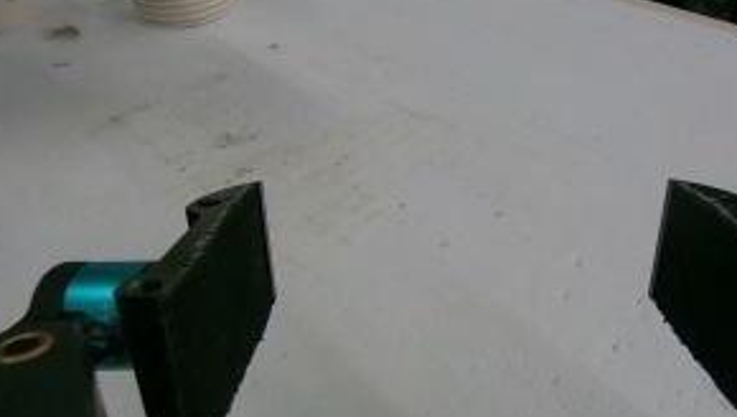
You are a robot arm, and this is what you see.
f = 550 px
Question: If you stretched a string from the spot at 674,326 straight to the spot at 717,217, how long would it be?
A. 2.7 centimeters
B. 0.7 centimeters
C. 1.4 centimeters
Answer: A

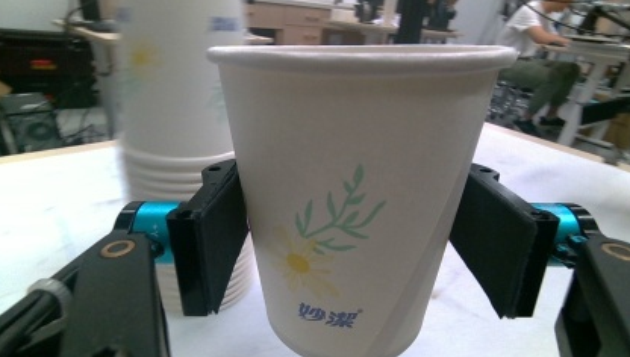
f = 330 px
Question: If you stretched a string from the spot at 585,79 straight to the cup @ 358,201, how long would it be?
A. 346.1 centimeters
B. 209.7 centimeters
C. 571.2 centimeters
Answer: A

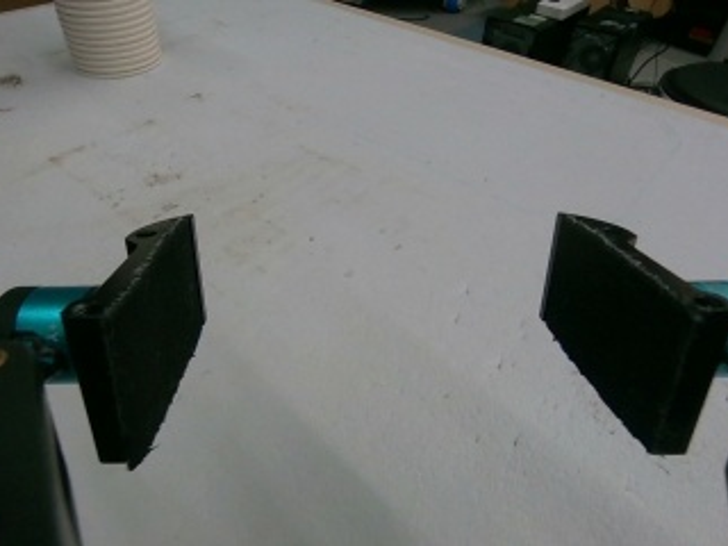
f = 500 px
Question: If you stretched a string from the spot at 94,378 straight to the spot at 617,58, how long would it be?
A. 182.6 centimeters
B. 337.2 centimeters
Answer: A

